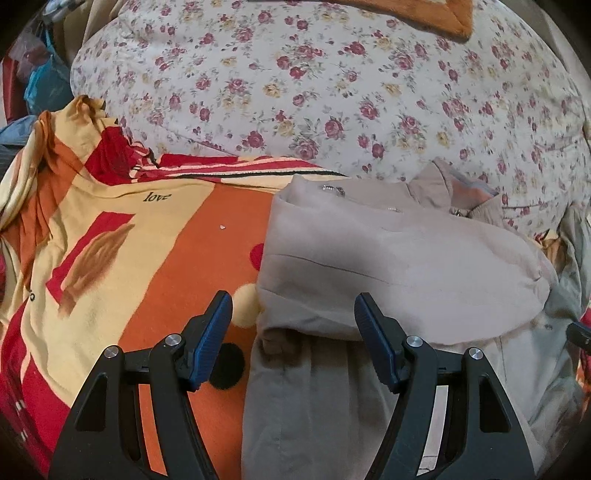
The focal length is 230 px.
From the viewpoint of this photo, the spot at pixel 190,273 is 18.2 cm away.
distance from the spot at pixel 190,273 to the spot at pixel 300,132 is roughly 23.0 cm
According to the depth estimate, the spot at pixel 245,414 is 10.1 cm from the camera.
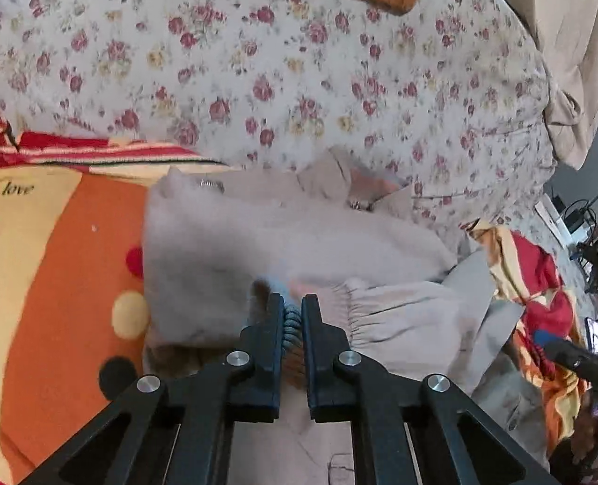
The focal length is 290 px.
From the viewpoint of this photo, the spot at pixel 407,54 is 35.7 cm away.
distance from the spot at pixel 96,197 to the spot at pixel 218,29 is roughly 24.5 cm
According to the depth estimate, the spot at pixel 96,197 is 23.8 cm from the camera.
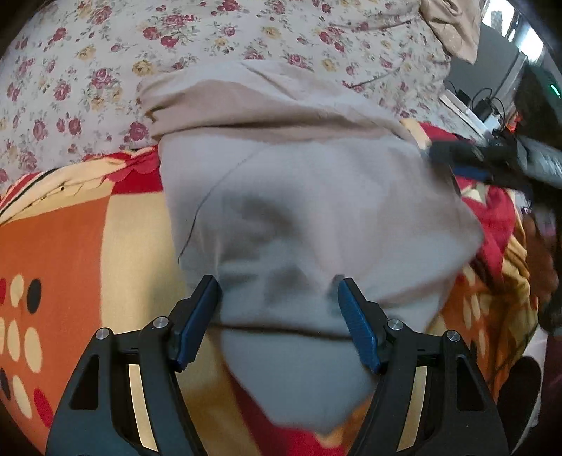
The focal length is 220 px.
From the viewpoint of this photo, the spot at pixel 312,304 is 10.4 cm away.
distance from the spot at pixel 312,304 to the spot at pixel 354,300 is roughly 2.3 cm
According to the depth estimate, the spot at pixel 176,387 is 4.7 cm from the camera.
